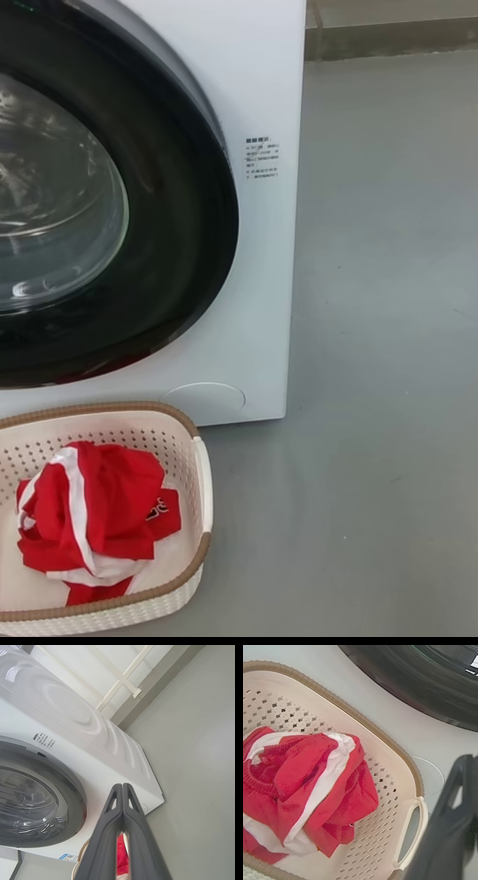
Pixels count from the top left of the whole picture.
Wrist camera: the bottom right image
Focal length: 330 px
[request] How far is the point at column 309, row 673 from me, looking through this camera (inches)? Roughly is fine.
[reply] 20in
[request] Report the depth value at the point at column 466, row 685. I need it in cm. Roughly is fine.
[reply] 39cm
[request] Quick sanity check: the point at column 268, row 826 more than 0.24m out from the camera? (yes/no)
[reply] Yes
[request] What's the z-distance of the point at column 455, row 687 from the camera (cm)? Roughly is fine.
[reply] 39cm
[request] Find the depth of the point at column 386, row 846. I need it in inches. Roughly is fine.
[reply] 19in
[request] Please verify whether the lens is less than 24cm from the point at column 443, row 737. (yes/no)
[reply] No
